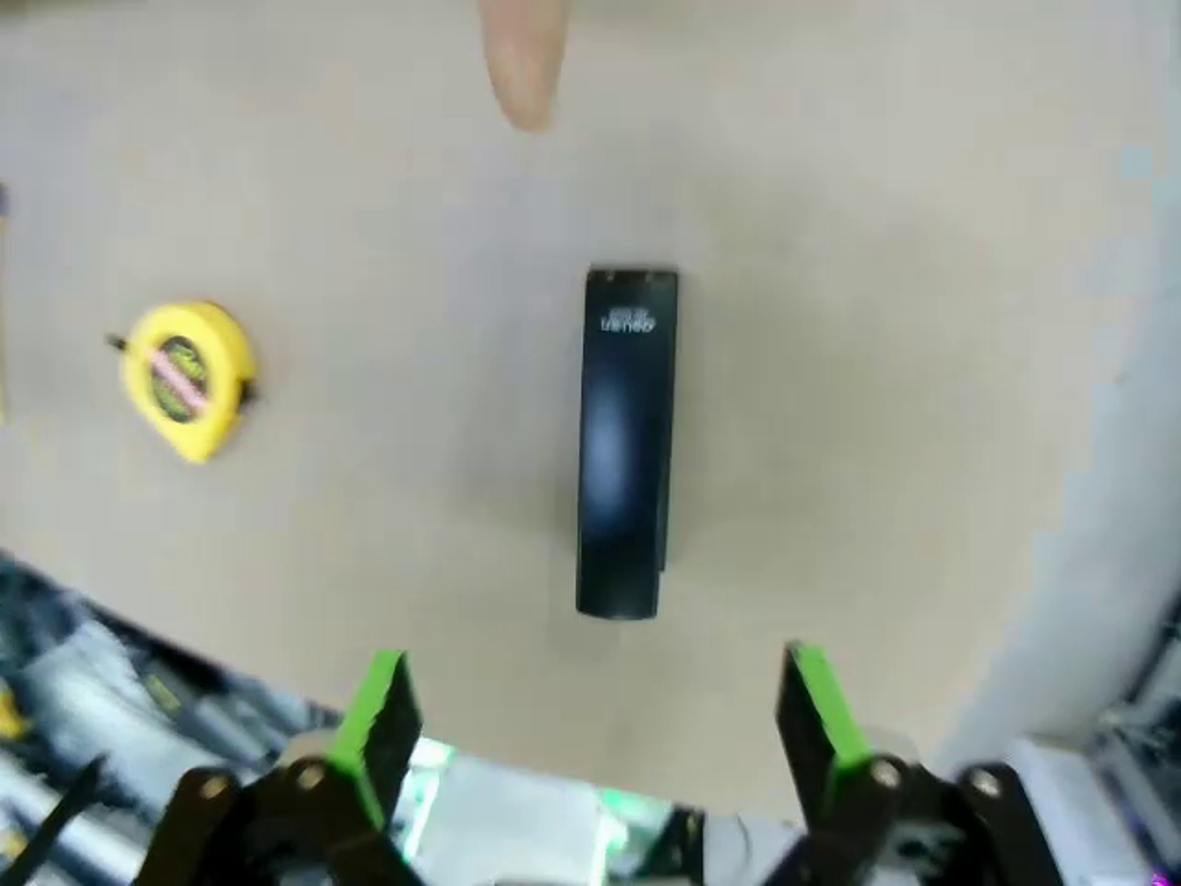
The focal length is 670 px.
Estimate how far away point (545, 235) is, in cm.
23.3
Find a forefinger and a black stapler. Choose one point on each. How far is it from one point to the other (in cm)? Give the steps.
Forefinger: pixel (521, 63), depth ≈ 21.1 cm
Black stapler: pixel (628, 442), depth ≈ 20.8 cm
Difference in the image plane ≈ 14.1 cm
Depth difference = 21.1 - 20.8 = 0.3 cm
Distance = √(difference in the image plane² + depth difference²) = √(14.1² + 0.3²) = 14.1 cm
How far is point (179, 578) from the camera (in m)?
0.307
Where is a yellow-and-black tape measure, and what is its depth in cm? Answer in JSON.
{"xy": [187, 379], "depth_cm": 24.4}
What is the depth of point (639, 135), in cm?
21.8
